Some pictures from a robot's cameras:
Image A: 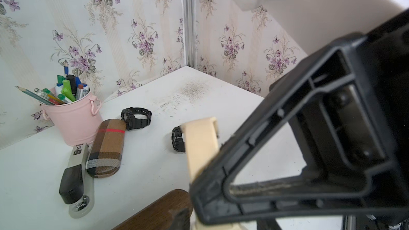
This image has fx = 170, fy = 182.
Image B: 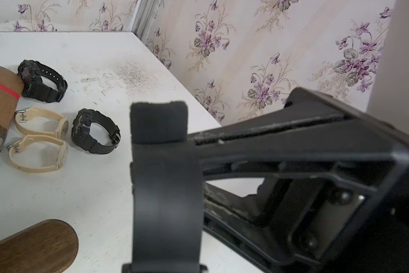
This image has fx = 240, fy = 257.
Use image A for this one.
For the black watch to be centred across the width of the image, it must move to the right.
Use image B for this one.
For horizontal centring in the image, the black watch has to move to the right.
